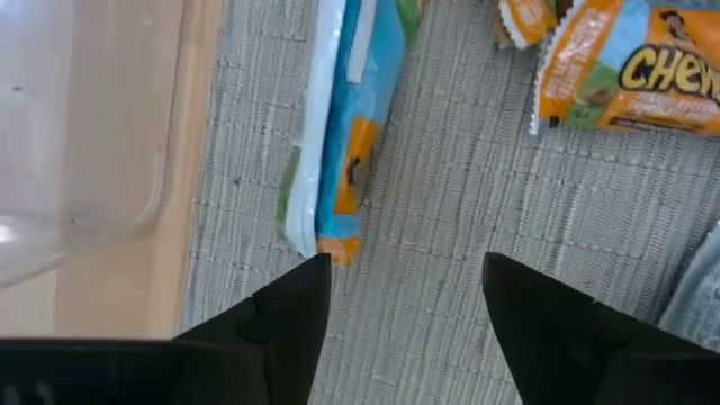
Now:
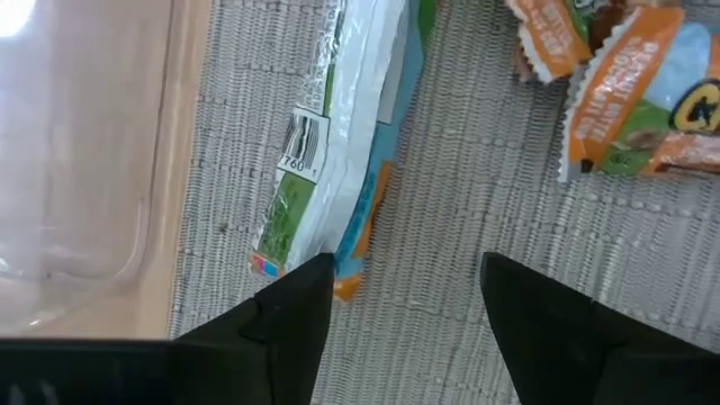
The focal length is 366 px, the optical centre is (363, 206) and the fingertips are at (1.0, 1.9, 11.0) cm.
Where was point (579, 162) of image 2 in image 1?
[548, 118]
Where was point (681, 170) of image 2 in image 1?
[628, 123]
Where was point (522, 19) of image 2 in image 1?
out of view
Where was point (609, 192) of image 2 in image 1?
[573, 145]
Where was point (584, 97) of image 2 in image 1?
[551, 60]
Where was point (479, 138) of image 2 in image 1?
[465, 99]
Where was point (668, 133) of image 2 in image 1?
[618, 90]
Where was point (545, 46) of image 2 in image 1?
[521, 18]
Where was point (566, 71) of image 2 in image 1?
[538, 39]
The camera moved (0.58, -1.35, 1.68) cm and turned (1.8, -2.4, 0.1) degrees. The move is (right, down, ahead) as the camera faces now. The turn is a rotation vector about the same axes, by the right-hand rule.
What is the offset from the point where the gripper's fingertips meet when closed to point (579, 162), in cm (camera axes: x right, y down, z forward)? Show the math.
Match in image 1: (548, 118)
Lens distortion: small
With the camera's turn undone = (548, 118) rotated by (-1.8, 2.4, -0.1) degrees = (566, 128)
Disparity in y = 128 - 162 = -34 px
Pixels from centre = 128 - 206 = -78 px
Depth = (focal length · move down - pixels from centre · move ahead) / disparity = (366 · (-1.35) - (-78) · 1.68) / (-34) = (-494.1 - (-131.04)) / (-34) = -363.06 / (-34) = 10.7 cm
Right of the camera = (x - centre x) · depth / focal length = (579 - 363) · 10.7 / 366 = 6.3 cm
Down from the camera = (y - centre y) · depth / focal length = (162 - 206) · 10.7 / 366 = -1.3 cm
Offset = (right, down, depth) - fingertips = (6.3, -1.3, 10.7) - (1.0, 1.9, 11.0) = (5.3, -3.2, -0.3) cm
Between the fingers? no
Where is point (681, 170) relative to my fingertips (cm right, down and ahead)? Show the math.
Match in image 1: (628, 123)
Lens distortion: small
With the camera's turn undone = (628, 123) rotated by (-1.8, 2.4, -0.1) degrees = (650, 132)
Disparity in y = 132 - 170 = -38 px
Pixels from centre = 132 - 206 = -74 px
Depth = (focal length · move down - pixels from centre · move ahead) / disparity = (366 · (-1.35) - (-74) · 1.68) / (-38) = (-494.1 - (-124.32)) / (-38) = -369.78 / (-38) = 9.7 cm
Right of the camera = (x - centre x) · depth / focal length = (681 - 363) · 9.7 / 366 = 8.4 cm
Down from the camera = (y - centre y) · depth / focal length = (170 - 206) · 9.7 / 366 = -1.0 cm
Offset = (right, down, depth) - fingertips = (8.4, -1.0, 9.7) - (1.0, 1.9, 11.0) = (7.4, -2.9, -1.3) cm
Between the fingers? no
